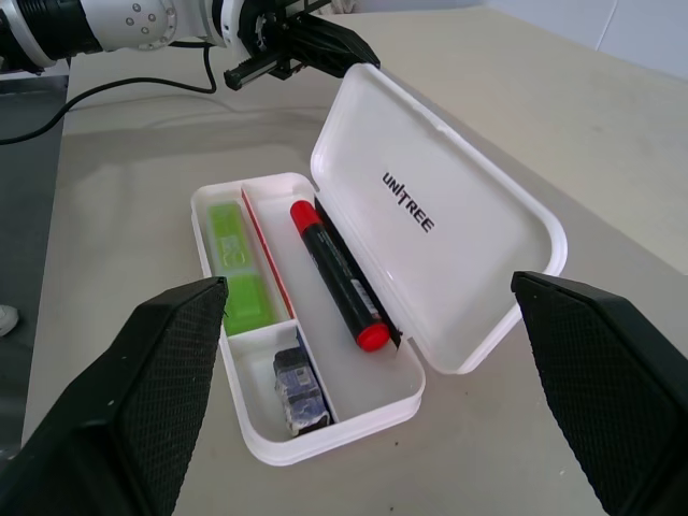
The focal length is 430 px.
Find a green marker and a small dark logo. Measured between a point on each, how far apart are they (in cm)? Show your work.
Green marker: pixel (249, 311), depth ≈ 22.3 cm
Small dark logo: pixel (398, 188), depth ≈ 23.8 cm
Gap in the image plane ≈ 10.4 cm
Depth gap = 23.8 − 22.3 = 1.5 cm
Straight-line distance = √(gap in the image plane² + depth gap²) = √(10.4² + 1.5²) = 10.5 cm
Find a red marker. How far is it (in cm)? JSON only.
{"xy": [369, 330], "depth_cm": 21.7}
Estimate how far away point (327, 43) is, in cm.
29.9
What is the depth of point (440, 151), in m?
0.211
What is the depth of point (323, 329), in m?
0.237
